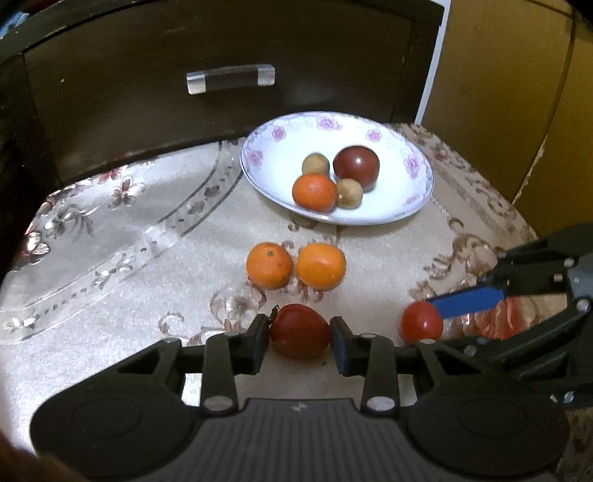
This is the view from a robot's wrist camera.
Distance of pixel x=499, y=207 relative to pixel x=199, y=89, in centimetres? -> Best guess: 36.3 cm.
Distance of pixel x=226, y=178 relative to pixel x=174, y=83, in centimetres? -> Best guess: 12.1 cm.
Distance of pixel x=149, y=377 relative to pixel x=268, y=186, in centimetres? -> Best guess: 19.1 cm.
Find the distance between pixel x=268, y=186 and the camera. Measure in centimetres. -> It's about 23.0 cm away.
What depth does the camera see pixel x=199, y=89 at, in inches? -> I'd say 8.9 in.
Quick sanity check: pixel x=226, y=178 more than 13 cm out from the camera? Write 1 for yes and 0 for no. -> 1
